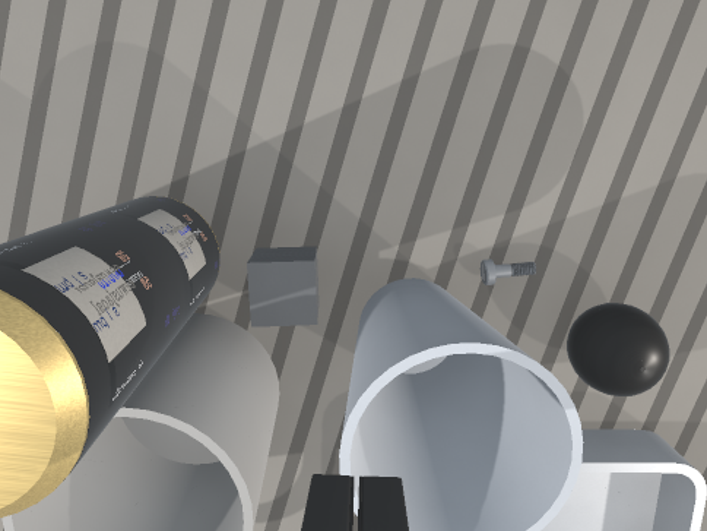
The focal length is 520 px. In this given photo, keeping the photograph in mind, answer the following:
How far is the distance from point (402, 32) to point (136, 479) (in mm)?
221

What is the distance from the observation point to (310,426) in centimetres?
25.4

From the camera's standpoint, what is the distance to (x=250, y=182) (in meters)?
0.22

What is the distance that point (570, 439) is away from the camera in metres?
0.15

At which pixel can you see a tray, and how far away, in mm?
(599, 530), 271 mm

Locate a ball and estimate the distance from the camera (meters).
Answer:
(618, 350), 0.210 meters

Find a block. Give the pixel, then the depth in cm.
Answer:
(284, 287), 20.8 cm

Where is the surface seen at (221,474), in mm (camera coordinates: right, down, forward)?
(-60, 94, 240)

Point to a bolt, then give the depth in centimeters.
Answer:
(504,271), 22.9 centimeters

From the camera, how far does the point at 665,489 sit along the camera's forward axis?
10.31 inches

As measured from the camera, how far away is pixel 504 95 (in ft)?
0.72

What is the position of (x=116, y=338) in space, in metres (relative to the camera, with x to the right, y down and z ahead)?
(-0.055, 0.017, 0.121)

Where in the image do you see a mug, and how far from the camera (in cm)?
(162,479), 23.7 cm

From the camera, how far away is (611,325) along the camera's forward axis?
0.703 ft

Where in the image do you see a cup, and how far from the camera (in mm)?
(456, 424), 205 mm

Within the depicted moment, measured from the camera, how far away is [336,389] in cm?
24.9

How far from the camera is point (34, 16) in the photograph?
0.20 meters

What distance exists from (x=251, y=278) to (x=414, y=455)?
0.296 feet
